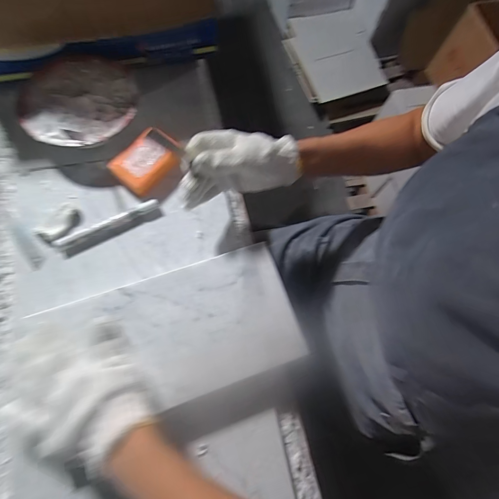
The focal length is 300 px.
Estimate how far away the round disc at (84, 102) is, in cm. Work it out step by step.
Edges: (17, 101), (138, 101)
Real size parallel to the image plane ≈ 18.1 cm
Size in the image = 138 - 17 = 121 px
Distance = focal length * real size / size in the image = 300 * 18.1 / 121 = 44.9 cm
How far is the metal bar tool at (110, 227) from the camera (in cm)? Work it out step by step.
Edges: (58, 249), (159, 206)
Real size parallel to the image plane ≈ 15.6 cm
Size in the image = sqrt((159 - 58)^2 + (249 - 206)^2) = 110 px
Distance = focal length * real size / size in the image = 300 * 15.6 / 110 = 42.5 cm
